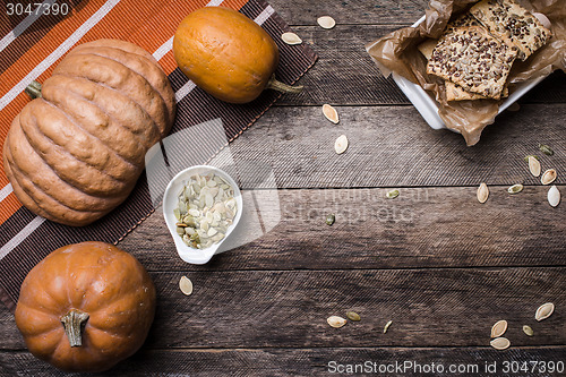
Let me know whether the seed-topped cookie at (472, 60) is farther from the camera than 30 cm. Reply YES or NO. YES.
Let me know whether the white ceramic bowl at (431, 104) is farther from the camera than 96 cm. Reply YES or NO. NO.
Let me know whether the pumpkin stem at (75, 326) is farther from the camera than 100 cm. Reply YES or NO. NO.
